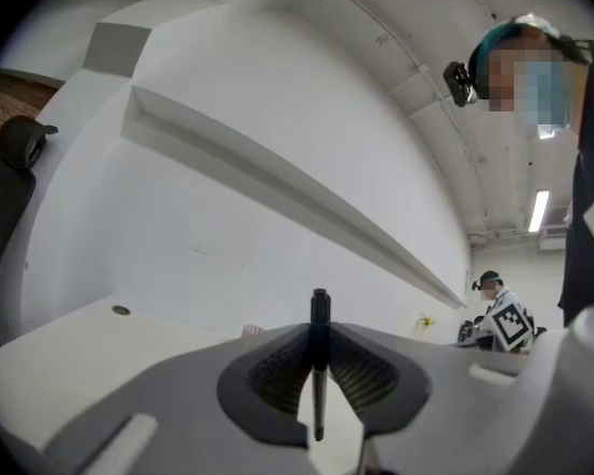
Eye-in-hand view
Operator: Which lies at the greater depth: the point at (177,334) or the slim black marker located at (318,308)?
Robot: The point at (177,334) is deeper.
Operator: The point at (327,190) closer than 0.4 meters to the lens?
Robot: No.
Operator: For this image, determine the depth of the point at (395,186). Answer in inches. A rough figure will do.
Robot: 39 inches, roughly.
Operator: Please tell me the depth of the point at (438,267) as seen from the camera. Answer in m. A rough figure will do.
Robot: Looks like 1.30 meters.
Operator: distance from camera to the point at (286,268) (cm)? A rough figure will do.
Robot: Maybe 74 centimeters.
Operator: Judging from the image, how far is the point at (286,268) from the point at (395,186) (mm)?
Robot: It's about 924 millimeters.
